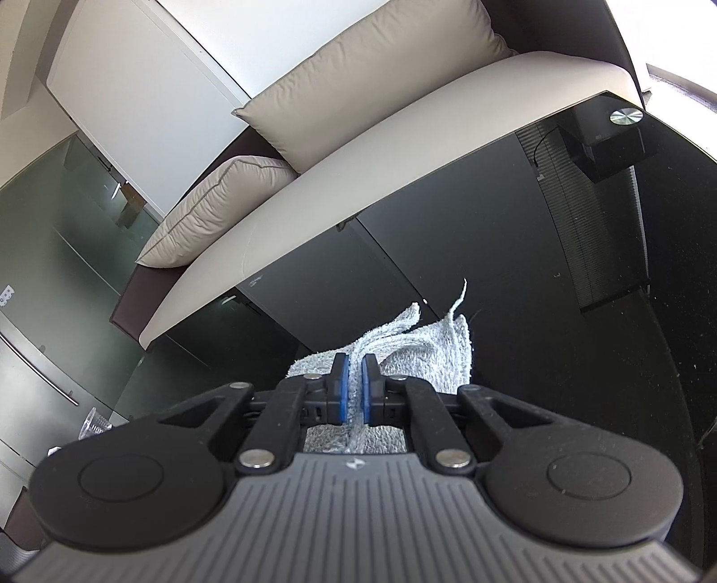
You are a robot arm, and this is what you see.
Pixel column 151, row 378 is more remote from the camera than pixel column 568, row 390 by 0.51 metres.
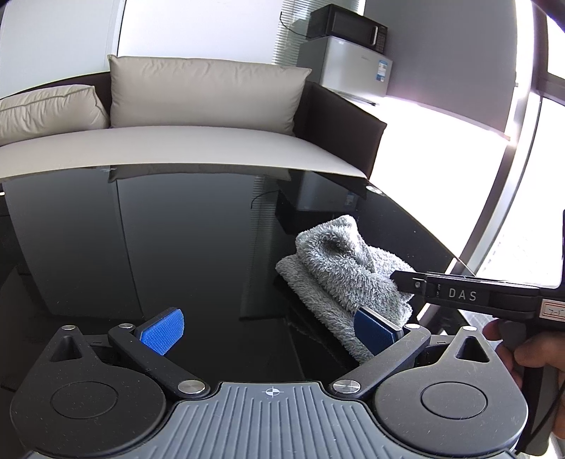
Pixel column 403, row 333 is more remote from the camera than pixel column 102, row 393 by 0.05 metres.
